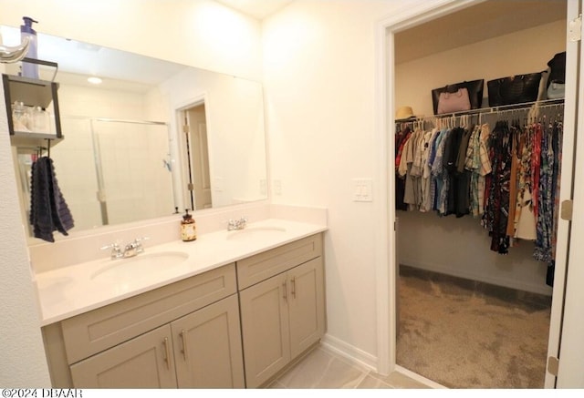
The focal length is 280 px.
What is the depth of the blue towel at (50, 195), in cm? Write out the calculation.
Edge pixels: (37, 158), (65, 236)
True span ≈ 35.3 cm
Span in pixels = √((65 - 37)² + (236 - 158)²) = 83 px
Distance from the camera = focal length · true span / span in pixels = 280 · 35.3 / 83 = 119.1 cm
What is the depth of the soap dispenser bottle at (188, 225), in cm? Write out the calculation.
Edge pixels: (186, 208), (188, 241)
True span ≈ 19.6 cm
Span in pixels = √((188 - 186)² + (241 - 208)²) = 33 px
Distance from the camera = focal length · true span / span in pixels = 280 · 19.6 / 33 = 166.3 cm
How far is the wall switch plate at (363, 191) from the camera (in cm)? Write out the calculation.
Edge pixels: (362, 178), (362, 202)
True span ≈ 14.2 cm
Span in pixels = 202 - 178 = 24 px
Distance from the camera = focal length · true span / span in pixels = 280 · 14.2 / 24 = 165.7 cm
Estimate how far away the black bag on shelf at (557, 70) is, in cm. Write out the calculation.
Edge pixels: (557, 53), (557, 83)
True span ≈ 21.3 cm
Span in pixels = 83 - 53 = 30 px
Distance from the camera = focal length · true span / span in pixels = 280 · 21.3 / 30 = 198.8 cm
